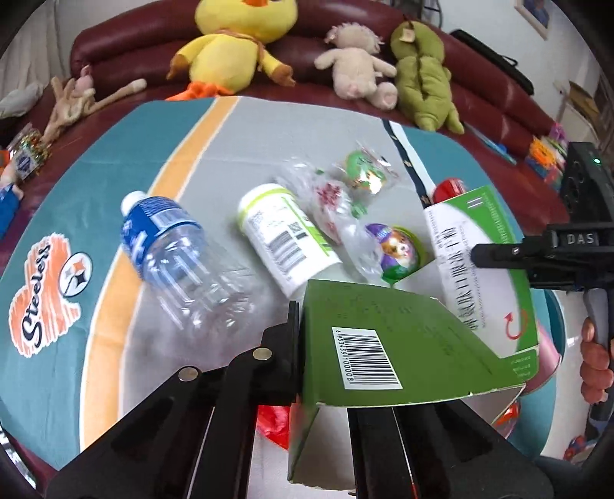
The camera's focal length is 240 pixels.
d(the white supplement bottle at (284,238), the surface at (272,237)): 1.0 centimeters
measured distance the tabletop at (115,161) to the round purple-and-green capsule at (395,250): 42.2 centimeters
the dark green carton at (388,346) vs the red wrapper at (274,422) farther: The red wrapper
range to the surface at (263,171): 28.6 centimeters
